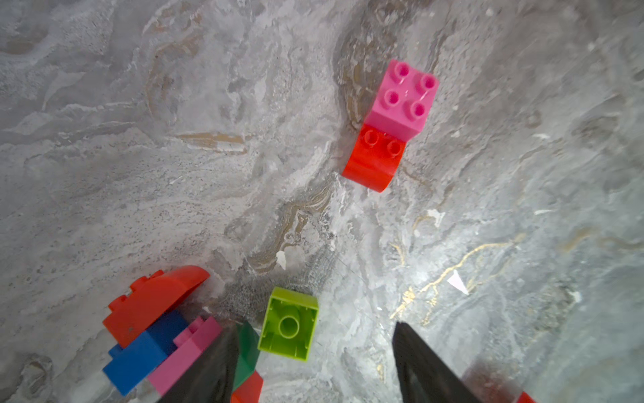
Measured against the claw, the lime brick at (288, 323) lies left.
Measured along the approach axis, the fingertips are short of the lime brick at (288, 323) by 4 centimetres.
